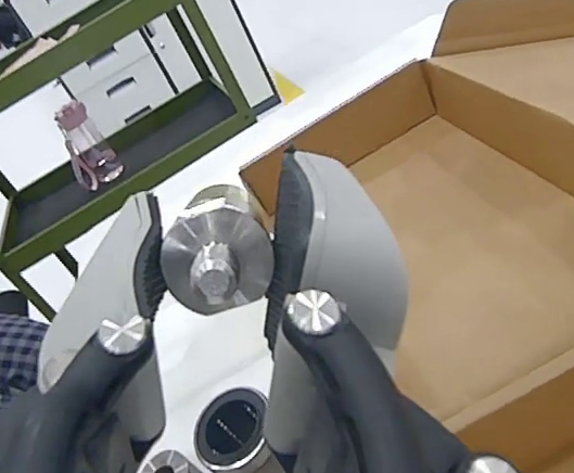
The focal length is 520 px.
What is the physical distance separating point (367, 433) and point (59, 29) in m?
1.325

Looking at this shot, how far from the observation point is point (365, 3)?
257.1 cm

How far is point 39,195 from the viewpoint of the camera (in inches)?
51.69

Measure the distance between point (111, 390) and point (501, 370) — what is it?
0.303m

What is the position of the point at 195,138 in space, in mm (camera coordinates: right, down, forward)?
(-222, -228, 1180)

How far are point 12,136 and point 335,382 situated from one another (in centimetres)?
405.4

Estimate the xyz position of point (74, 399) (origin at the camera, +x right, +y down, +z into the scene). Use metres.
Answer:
(-0.032, 0.024, 0.077)

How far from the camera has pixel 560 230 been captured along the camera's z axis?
384 mm

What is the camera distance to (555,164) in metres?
0.397

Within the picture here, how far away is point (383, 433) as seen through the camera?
74 millimetres

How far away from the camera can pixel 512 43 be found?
1.695 feet

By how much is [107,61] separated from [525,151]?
1714 millimetres

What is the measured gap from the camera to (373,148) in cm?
54.0

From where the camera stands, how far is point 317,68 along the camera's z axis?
2.232 metres

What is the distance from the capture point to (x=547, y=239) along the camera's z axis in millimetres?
384

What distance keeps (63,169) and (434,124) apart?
1.086m

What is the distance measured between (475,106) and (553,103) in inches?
3.51

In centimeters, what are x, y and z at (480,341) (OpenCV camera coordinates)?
(12.2, 6.7, 35.4)
